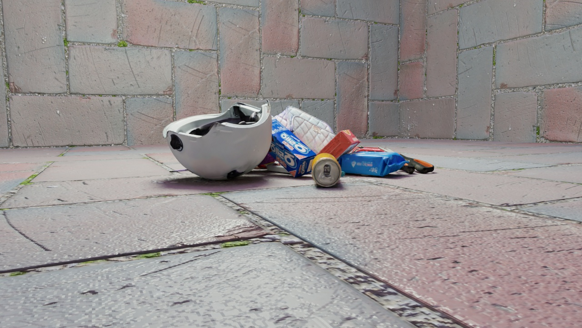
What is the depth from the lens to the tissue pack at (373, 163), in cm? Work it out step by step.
Opposite edges: (338, 160), (408, 162)
Actual size parallel to the image plane ≈ 16.8 cm
Size in pixels = √((408 − 338)² + (162 − 160)²) = 70 px
Focal length ≈ 420 px
Depth = focal length × actual size / size in pixels = 420 × 16.8 / 70 = 100.8 cm
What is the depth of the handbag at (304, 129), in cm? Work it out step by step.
Opposite edges: (286, 108), (328, 143)
Actual size parallel to the image plane ≈ 14.9 cm
Size in pixels = √((328 − 286)² + (143 − 108)²) = 55 px
Depth = focal length × actual size / size in pixels = 420 × 14.9 / 55 = 113.8 cm
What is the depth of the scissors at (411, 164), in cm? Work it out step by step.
Opposite edges: (379, 148), (434, 167)
Actual size parallel to the image plane ≈ 15.4 cm
Size in pixels = √((434 − 379)² + (167 − 148)²) = 58 px
Depth = focal length × actual size / size in pixels = 420 × 15.4 / 58 = 111.5 cm
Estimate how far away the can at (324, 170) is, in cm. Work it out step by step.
Opposite edges: (326, 152), (326, 187)
Actual size parallel to the image plane ≈ 7.2 cm
Size in pixels = 187 − 152 = 35 px
Depth = focal length × actual size / size in pixels = 420 × 7.2 / 35 = 86.4 cm
